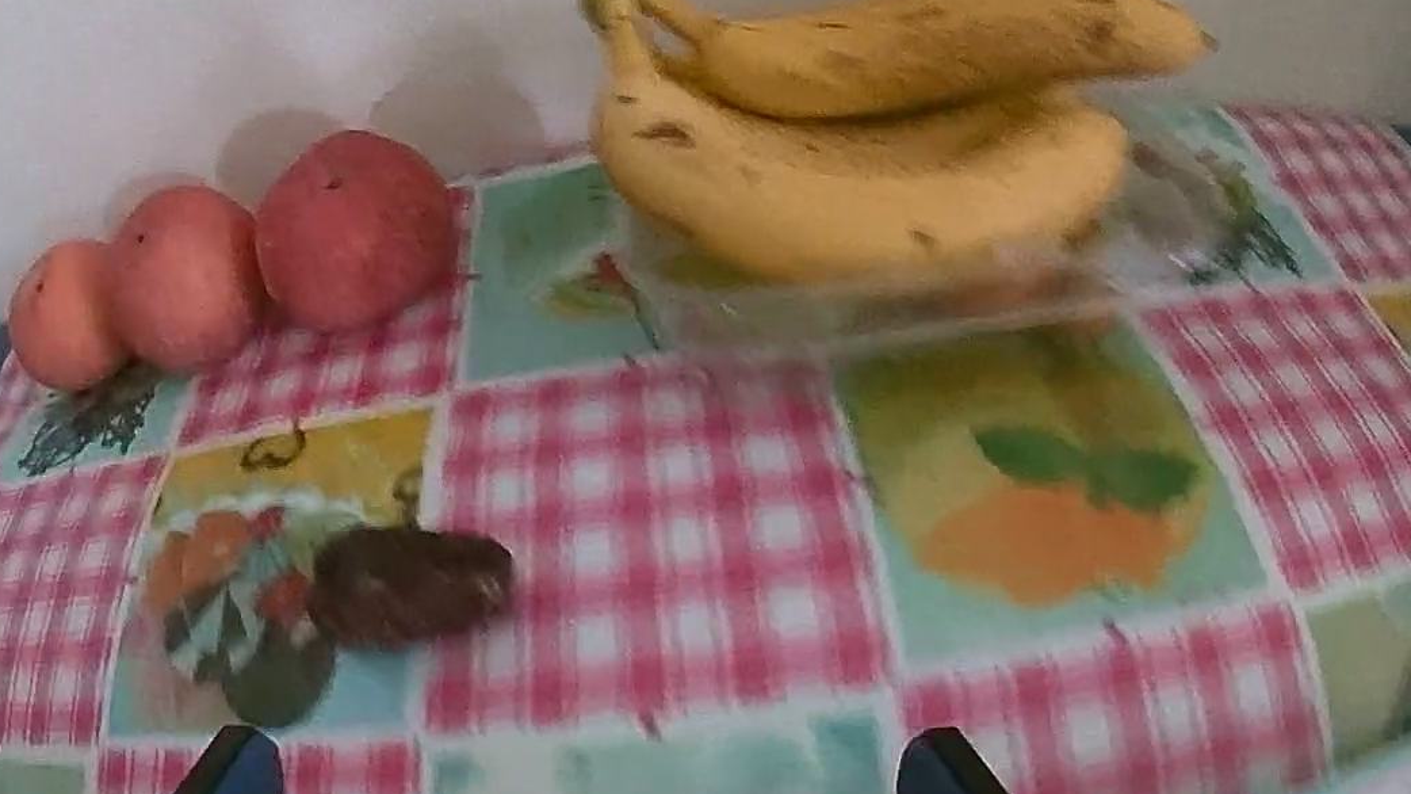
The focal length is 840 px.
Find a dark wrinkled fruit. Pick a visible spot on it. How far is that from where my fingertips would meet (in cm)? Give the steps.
Where the fingertips would meet: at (590, 738), depth ≈ 12.9 cm
Dark wrinkled fruit: at (387, 583), depth ≈ 21.1 cm
Ahead = object depth − fingertip depth = 21.1 − 12.9 = 8.2 cm
Right of the fingertips ≈ -5.2 cm
Down from the fingertips ≈ -1.7 cm
Straight-line distance = √(ahead² + right² + down²) = √(8.2² + (-5.2)² + (-1.7)²) = 9.9 cm
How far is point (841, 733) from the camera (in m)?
0.192
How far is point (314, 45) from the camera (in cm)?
30.8
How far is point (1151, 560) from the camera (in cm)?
19.0
